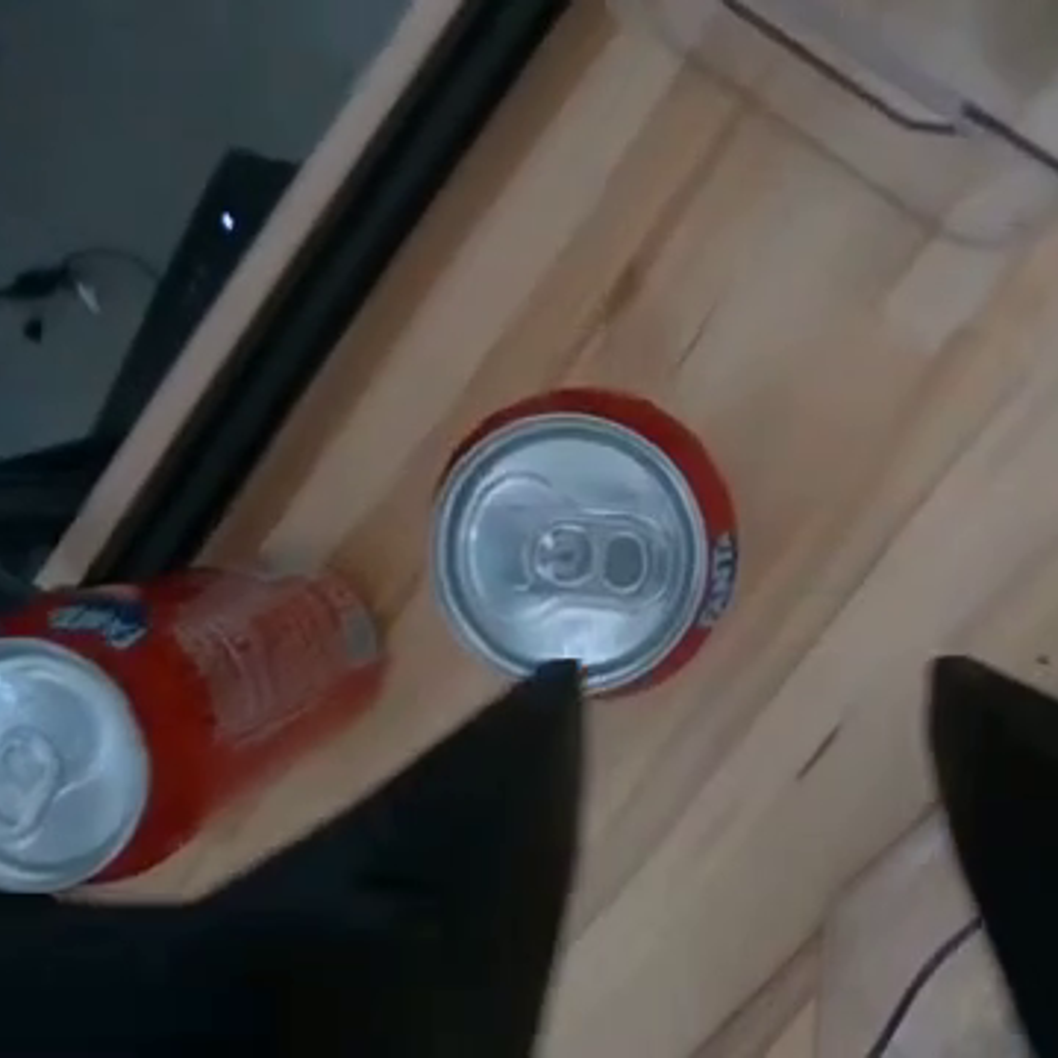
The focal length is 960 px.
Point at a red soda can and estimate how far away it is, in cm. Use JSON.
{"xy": [145, 692], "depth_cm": 19.8}
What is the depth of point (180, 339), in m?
0.680
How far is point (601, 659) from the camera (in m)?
0.191
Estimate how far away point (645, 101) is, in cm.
29.1
